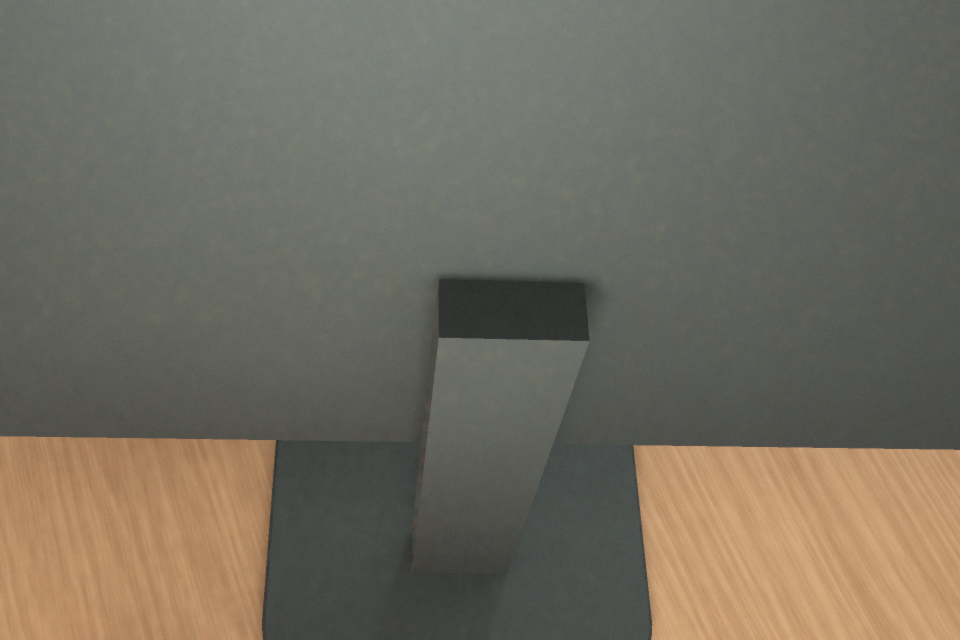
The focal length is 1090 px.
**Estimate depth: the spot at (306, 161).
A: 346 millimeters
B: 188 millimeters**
A

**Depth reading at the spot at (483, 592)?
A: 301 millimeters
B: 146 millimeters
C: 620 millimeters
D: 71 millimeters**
C

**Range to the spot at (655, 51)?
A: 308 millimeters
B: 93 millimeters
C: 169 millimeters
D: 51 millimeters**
A

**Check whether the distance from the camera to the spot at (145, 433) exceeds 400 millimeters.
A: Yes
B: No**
A

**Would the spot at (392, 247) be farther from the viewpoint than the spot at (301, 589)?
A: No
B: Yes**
A

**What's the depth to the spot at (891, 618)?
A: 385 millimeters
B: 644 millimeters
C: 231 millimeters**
B

